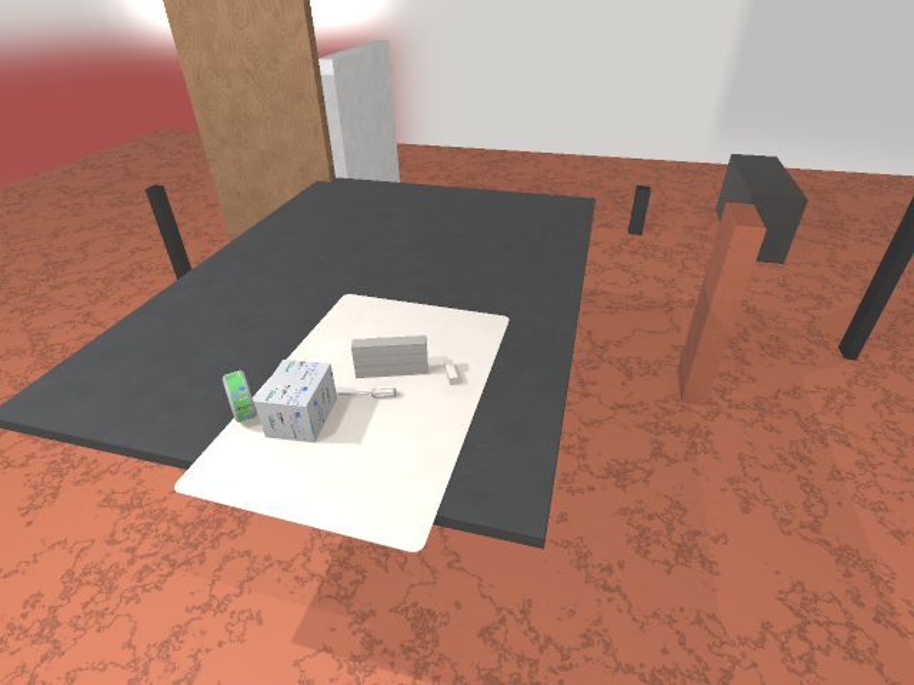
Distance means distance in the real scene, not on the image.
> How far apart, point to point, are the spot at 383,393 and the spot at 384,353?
About 76 millimeters
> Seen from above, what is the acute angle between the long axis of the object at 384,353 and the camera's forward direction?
About 86 deg
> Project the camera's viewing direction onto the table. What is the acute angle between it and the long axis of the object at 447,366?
About 12 deg
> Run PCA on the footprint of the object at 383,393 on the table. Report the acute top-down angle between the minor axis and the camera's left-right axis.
About 88 deg
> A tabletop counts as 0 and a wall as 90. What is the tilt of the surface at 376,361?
About 90 deg
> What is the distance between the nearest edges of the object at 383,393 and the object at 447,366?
About 100 millimeters
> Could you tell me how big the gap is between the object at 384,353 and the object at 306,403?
About 63 millimeters
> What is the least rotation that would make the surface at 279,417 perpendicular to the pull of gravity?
About 90 deg
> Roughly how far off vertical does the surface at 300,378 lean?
About 90 deg
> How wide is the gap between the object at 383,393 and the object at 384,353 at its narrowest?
About 46 millimeters
